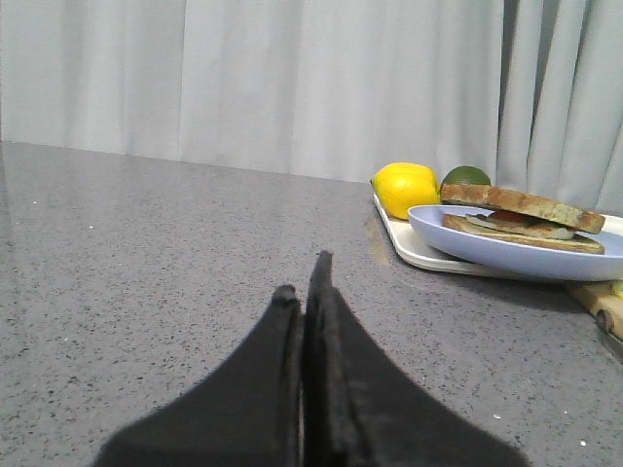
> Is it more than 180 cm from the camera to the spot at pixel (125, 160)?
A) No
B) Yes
A) No
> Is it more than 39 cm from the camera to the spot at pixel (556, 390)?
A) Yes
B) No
B) No
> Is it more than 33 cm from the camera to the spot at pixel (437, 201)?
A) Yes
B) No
A) Yes
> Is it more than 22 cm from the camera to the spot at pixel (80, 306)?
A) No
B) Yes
B) Yes
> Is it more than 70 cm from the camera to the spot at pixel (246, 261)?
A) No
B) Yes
A) No
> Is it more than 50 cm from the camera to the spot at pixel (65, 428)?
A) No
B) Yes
A) No
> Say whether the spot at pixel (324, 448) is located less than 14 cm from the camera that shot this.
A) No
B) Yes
B) Yes
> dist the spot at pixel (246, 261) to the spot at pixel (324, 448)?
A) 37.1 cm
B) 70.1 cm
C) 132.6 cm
A) 37.1 cm
